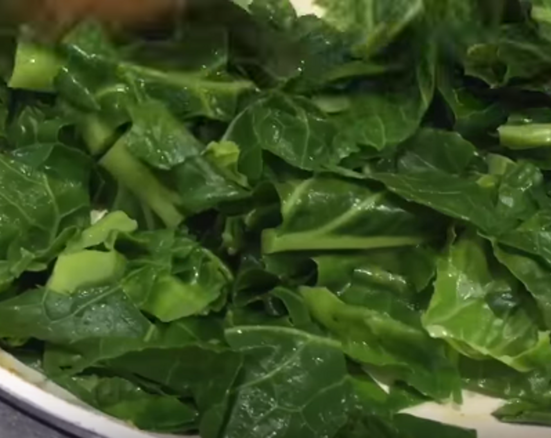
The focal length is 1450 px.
| measured depth of the leafy green vegetable located at (340, 218) | 21.6 inches |
| true width of the leafy green vegetable located at (340, 218) | 1.0 inches |
| the leafy green vegetable located at (340, 218) measured length | 2.4 inches |
